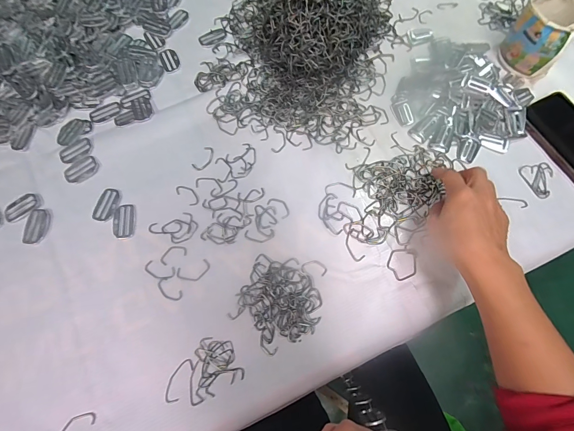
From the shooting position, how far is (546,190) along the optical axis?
39.2 cm

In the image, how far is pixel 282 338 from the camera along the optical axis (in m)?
0.34

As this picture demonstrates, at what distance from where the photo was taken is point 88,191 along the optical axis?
0.40m

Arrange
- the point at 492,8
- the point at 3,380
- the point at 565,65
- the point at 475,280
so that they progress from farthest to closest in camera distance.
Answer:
the point at 492,8
the point at 565,65
the point at 3,380
the point at 475,280

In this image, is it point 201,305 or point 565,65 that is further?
point 565,65

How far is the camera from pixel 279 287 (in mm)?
358

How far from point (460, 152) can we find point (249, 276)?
33.6 cm

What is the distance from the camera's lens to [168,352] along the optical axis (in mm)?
340

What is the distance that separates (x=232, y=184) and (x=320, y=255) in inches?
6.03

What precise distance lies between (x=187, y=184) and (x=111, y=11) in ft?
1.08

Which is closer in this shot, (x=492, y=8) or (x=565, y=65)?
(x=565, y=65)

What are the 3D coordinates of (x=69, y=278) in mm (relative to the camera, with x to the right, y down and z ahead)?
(-269, 78, 363)

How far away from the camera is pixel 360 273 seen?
14.26 inches

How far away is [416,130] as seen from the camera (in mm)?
423

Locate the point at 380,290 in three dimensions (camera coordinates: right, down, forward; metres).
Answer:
(0.114, 0.090, 0.356)

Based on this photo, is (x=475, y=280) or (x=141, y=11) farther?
(x=141, y=11)

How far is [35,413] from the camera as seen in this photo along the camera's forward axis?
1.054ft

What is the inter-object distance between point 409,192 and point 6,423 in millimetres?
539

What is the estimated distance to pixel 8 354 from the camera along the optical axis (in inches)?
13.33

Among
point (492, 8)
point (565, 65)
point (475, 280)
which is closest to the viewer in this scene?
point (475, 280)

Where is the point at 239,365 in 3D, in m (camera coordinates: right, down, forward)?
(-0.053, 0.169, 0.332)

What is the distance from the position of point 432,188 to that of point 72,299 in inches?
18.73

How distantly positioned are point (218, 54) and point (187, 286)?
0.36 m
